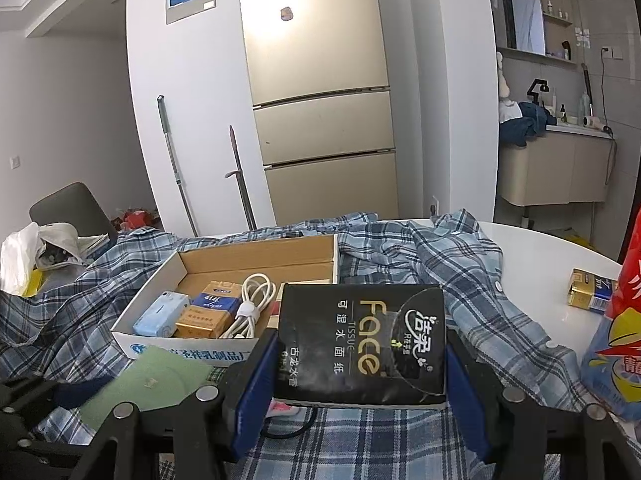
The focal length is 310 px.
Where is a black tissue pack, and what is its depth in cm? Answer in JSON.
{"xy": [358, 346], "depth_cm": 10.5}
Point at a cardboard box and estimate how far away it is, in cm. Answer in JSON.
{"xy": [289, 258], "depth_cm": 40.2}
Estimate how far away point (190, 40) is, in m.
1.209
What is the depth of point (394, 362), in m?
0.101
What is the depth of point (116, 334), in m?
0.236
